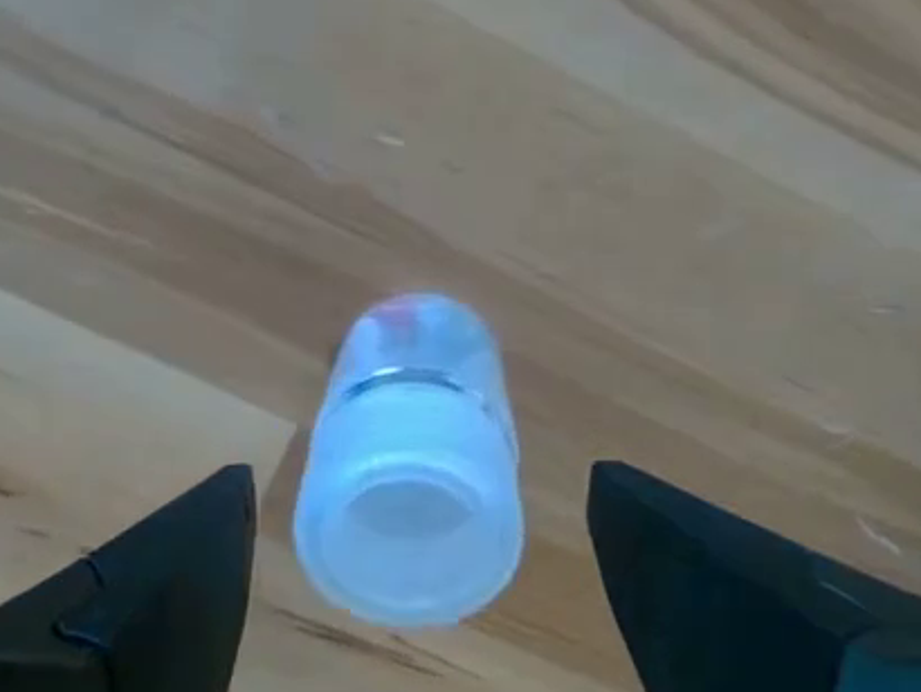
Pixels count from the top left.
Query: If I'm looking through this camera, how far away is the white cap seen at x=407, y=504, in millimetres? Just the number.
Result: 98
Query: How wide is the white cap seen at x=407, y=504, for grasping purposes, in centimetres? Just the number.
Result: 3.1
